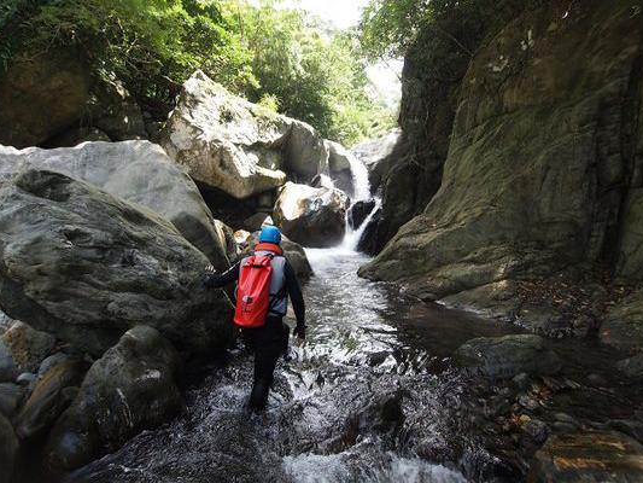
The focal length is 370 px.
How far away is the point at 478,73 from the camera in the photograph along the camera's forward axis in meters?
11.4

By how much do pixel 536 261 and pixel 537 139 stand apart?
314 centimetres

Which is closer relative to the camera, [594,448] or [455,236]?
[594,448]

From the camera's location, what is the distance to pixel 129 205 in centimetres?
526

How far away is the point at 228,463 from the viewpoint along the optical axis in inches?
141

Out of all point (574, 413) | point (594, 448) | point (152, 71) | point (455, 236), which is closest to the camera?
point (594, 448)

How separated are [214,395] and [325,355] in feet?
6.35

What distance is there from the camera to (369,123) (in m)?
32.1

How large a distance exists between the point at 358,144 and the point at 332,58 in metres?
7.45

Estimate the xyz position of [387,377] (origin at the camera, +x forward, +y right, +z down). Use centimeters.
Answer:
(533, 97, 197)

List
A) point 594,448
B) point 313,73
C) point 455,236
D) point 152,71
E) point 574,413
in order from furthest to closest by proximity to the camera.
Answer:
1. point 313,73
2. point 152,71
3. point 455,236
4. point 574,413
5. point 594,448

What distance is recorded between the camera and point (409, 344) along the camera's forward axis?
646 centimetres

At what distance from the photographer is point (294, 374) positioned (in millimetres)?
5343

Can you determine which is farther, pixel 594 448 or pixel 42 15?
pixel 42 15

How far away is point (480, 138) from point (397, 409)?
9.13m

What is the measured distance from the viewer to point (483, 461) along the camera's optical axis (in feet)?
11.7

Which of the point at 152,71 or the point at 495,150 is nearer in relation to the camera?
the point at 495,150

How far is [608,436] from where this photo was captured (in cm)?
319

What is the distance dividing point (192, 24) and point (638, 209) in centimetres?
1464

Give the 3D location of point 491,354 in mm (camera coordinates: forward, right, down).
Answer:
(5410, 2545, 1683)

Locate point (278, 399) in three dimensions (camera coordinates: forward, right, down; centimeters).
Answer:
(471, -55, 200)

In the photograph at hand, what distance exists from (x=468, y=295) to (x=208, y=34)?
14072mm

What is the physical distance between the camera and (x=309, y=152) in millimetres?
19866
